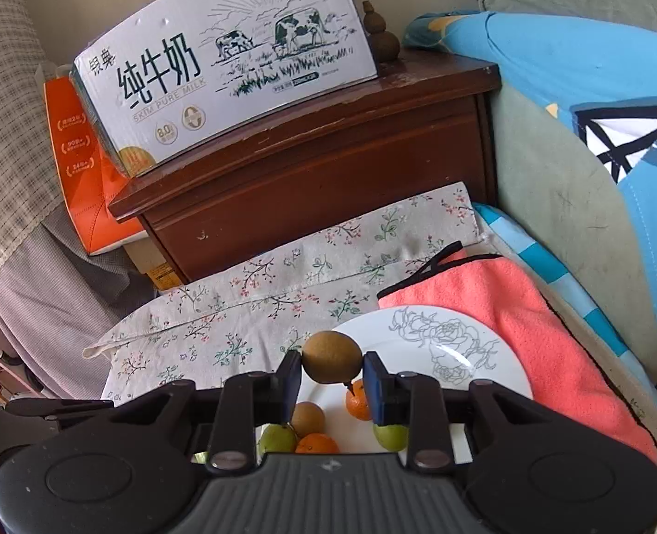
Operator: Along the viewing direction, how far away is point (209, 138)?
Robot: About 39.1 centimetres
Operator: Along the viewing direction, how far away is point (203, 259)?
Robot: About 44.4 centimetres
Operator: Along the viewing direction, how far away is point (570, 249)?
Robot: About 28.8 centimetres
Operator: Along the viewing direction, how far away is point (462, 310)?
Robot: About 27.3 centimetres
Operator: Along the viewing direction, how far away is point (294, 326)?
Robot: About 35.5 centimetres
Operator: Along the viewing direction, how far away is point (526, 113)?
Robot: About 28.8 centimetres
